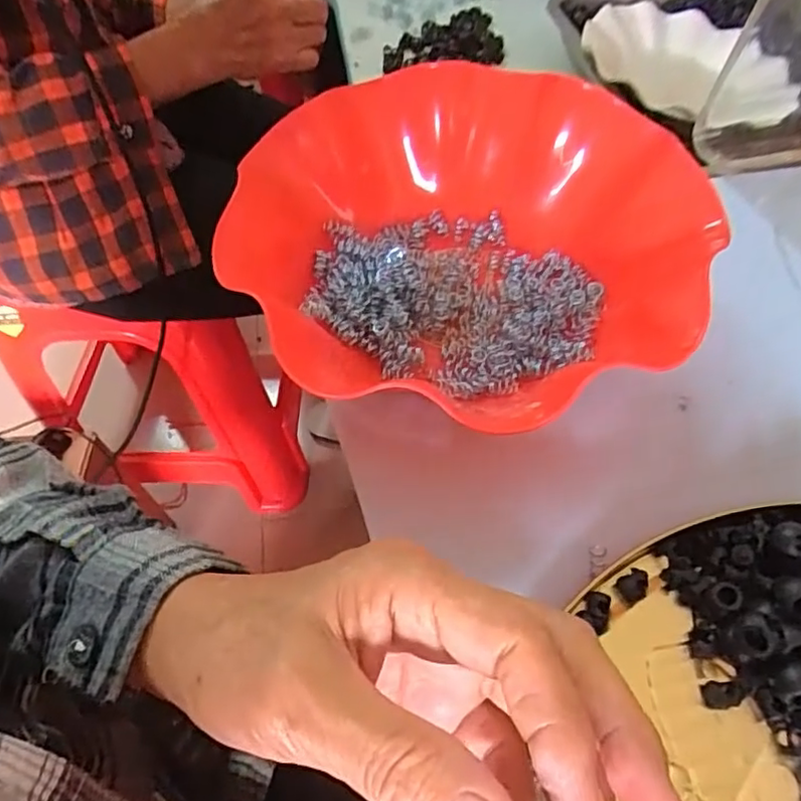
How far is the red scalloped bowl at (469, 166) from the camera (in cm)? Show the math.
Endpoints: (211, 248), (724, 248)
Real size ≈ 27.8 cm
Size in pixels = 724 - 211 = 513 px
Focal length ≈ 610 px
Depth = focal length × real size / size in pixels = 610 × 27.8 / 513 = 33.1 cm
